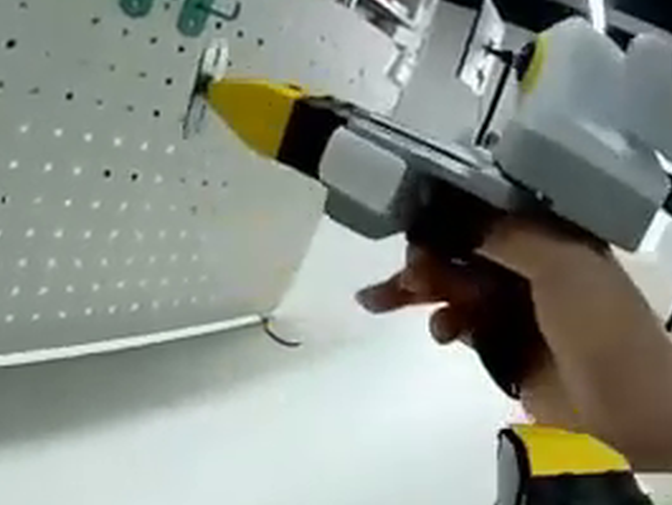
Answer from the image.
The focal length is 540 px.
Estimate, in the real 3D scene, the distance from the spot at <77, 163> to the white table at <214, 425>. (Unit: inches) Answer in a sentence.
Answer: Measured point to point, the spot at <77, 163> and the white table at <214, 425> are 10.1 in apart.
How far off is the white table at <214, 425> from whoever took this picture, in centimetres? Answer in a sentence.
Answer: The white table at <214, 425> appears at a camera distance of 45.1 cm.
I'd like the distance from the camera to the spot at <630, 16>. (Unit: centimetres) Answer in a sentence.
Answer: From the viewpoint of this photo, the spot at <630, 16> is 422.0 cm away.
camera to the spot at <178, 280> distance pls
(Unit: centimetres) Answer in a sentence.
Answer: The spot at <178, 280> has a depth from the camera of 49.5 cm.
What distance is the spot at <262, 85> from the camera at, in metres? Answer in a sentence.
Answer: The spot at <262, 85> is at a depth of 0.198 m.
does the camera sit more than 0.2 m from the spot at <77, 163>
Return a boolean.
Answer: true
